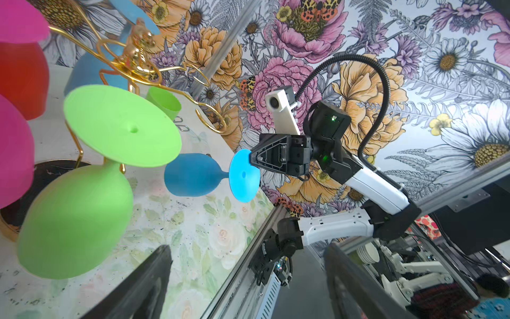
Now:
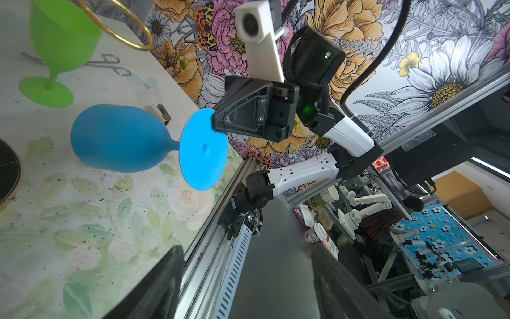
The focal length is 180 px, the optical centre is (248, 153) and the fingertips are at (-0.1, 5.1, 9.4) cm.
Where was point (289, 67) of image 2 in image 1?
[307, 126]
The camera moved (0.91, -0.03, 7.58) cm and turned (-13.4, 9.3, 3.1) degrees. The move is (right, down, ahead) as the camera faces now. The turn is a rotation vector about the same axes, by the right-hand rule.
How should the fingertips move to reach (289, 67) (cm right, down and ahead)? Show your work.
In image 1: (307, 126)
Lens distortion: small, but non-square pixels can throw off triangulation
Estimated depth ≈ 27.7 cm
Right of the camera ≈ 6.3 cm
Down from the camera ≈ -12.4 cm
Offset = (right, down, depth) − fingertips = (6.3, -12.4, 27.7) − (-0.1, 5.1, 9.4) = (6.4, -17.5, 18.3) cm
If I closed now, would that point be between the fingertips? no
